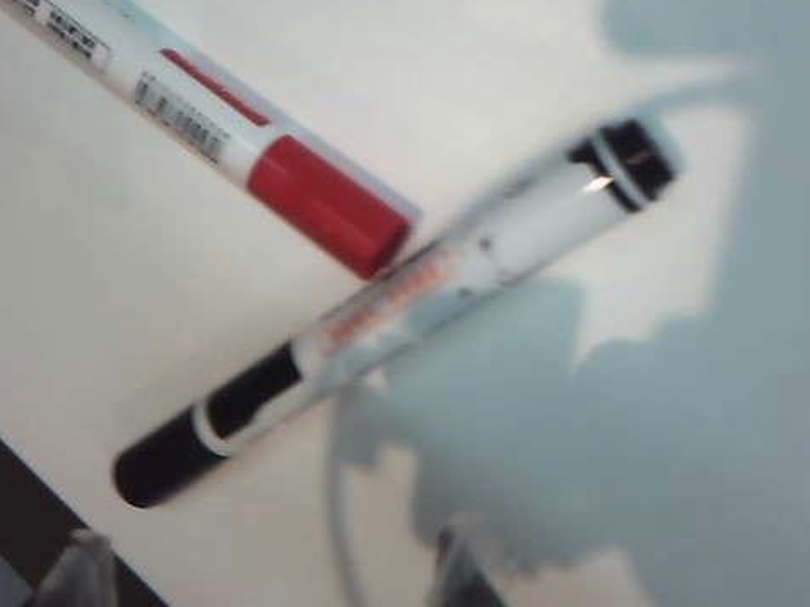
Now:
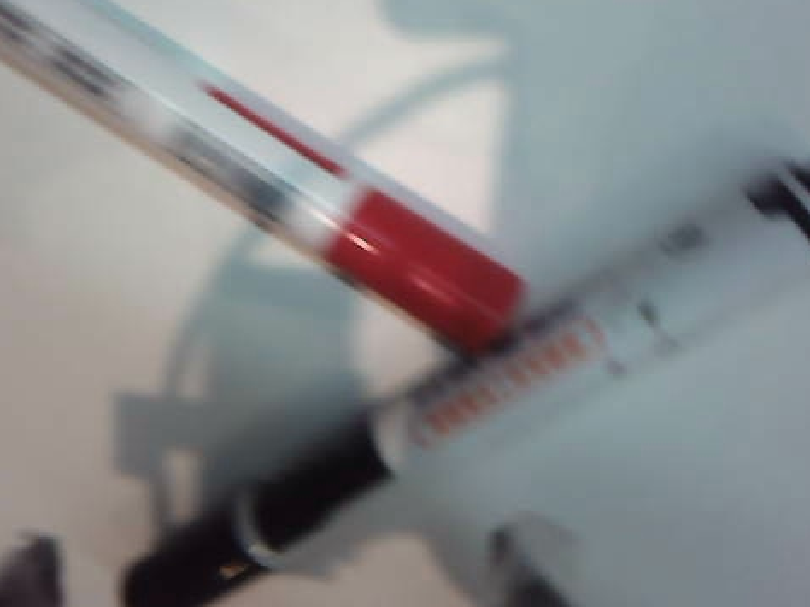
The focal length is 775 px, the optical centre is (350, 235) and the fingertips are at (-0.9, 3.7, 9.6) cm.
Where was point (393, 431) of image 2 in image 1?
[306, 344]
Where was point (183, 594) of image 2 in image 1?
[168, 478]
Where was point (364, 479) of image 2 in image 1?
[285, 383]
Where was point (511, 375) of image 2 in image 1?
[389, 297]
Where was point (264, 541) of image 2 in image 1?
[214, 432]
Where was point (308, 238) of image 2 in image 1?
[239, 176]
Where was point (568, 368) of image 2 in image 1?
[428, 291]
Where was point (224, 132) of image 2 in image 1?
[173, 85]
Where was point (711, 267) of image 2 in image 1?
[532, 207]
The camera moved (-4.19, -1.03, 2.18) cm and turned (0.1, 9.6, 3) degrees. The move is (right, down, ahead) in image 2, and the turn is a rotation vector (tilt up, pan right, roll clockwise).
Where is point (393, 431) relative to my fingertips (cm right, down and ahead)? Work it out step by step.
In image 1: (306, 344)
Lens distortion: small
With the camera's turn undone = (306, 344) rotated by (-0.1, -9.6, -3) degrees = (179, 354)
Disparity in x = 179 - 393 = -214 px
Pixels from centre = 179 - 350 = -171 px
Depth = (focal length * move right - pixels from centre * move ahead) / disparity = (775 * (-4.19) - (-171) * 2.18) / (-214) = (-3247.25 - (-372.78)) / (-214) = -2874.47 / (-214) = 13.4 cm
Right of the camera = (x - centre x) * depth / focal length = (393 - 350) * 13.4 / 775 = 0.7 cm
Down from the camera = (y - centre y) * depth / focal length = (431 - 235) * 13.4 / 775 = 3.4 cm
Offset = (right, down, depth) - fingertips = (0.7, 3.4, 13.4) - (-0.9, 3.7, 9.6) = (1.6, -0.3, 3.8) cm
If I closed now, would that point be between the fingertips? no
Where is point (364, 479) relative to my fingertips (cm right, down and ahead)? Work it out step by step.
In image 1: (285, 383)
Lens distortion: small
With the camera's turn undone = (285, 383) rotated by (-0.1, -9.6, -3) degrees = (159, 395)
Disparity in x = 159 - 364 = -205 px
Pixels from centre = 159 - 350 = -191 px
Depth = (focal length * move right - pixels from centre * move ahead) / disparity = (775 * (-4.19) - (-191) * 2.18) / (-205) = (-3247.25 - (-416.38)) / (-205) = -2830.87 / (-205) = 13.8 cm
Right of the camera = (x - centre x) * depth / focal length = (364 - 350) * 13.8 / 775 = 0.2 cm
Down from the camera = (y - centre y) * depth / focal length = (479 - 235) * 13.8 / 775 = 4.3 cm
Offset = (right, down, depth) - fingertips = (0.2, 4.3, 13.8) - (-0.9, 3.7, 9.6) = (1.1, 0.6, 4.2) cm
If I closed now, would that point be between the fingertips? no
